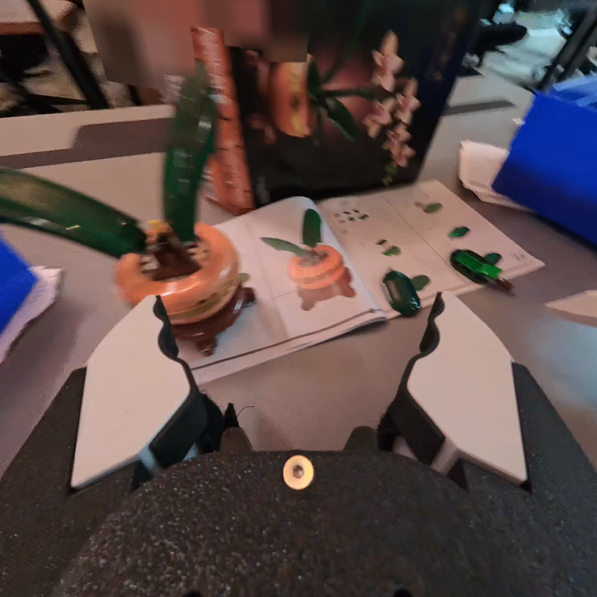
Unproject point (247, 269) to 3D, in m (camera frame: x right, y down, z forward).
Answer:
(-0.052, -0.030, 0.259)

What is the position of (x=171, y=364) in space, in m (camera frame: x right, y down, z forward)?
(-0.040, 0.021, 0.079)

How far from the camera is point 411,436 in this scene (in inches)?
2.72

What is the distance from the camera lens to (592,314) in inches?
5.87

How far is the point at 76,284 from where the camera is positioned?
0.806 ft

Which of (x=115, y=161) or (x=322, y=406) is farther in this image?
(x=115, y=161)

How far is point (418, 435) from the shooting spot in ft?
0.218

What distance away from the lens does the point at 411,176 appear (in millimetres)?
348

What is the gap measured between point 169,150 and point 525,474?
0.578 ft

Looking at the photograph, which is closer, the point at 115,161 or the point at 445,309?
the point at 445,309

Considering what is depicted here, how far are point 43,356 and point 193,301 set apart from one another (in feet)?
0.511

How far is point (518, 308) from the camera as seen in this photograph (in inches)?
9.40

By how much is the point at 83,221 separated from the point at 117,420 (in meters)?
0.116

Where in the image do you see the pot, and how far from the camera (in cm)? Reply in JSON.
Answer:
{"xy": [181, 274], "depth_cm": 16.4}

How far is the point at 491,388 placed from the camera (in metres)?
0.070

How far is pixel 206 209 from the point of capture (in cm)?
31.5

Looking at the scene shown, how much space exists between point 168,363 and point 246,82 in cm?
24.3

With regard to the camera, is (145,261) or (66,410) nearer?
(66,410)
